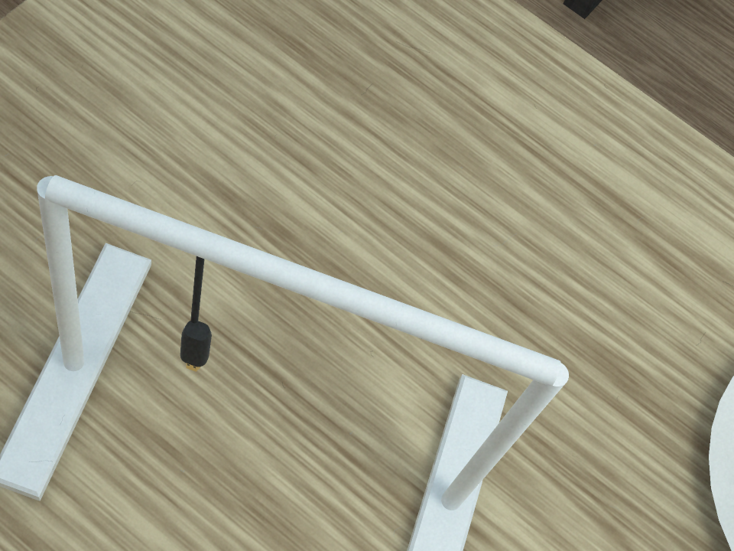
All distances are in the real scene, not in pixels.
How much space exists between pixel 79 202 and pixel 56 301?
11.3 centimetres

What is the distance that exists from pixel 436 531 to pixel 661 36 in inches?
62.08

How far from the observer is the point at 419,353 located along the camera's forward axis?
74.6 cm

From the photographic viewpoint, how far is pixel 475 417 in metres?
0.720

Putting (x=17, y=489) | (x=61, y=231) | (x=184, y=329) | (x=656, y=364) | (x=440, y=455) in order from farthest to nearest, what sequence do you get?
1. (x=656, y=364)
2. (x=440, y=455)
3. (x=17, y=489)
4. (x=184, y=329)
5. (x=61, y=231)

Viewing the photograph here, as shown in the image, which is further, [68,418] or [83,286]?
[83,286]

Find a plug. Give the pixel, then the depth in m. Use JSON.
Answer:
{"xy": [195, 344], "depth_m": 0.589}

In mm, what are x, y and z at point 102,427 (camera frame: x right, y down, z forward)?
(-154, 88, 691)

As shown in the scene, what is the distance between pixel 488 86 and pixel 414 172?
95 mm

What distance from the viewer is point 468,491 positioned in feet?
2.158

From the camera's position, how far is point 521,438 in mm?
732

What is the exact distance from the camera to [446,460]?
27.75 inches

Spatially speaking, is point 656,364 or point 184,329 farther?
point 656,364

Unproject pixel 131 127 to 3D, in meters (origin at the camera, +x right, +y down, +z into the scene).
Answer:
(-0.155, -0.098, 0.785)

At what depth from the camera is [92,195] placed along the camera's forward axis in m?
0.513

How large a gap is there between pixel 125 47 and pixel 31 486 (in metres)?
0.314

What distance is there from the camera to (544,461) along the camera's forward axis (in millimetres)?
728

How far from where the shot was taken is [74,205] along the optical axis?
1.684ft
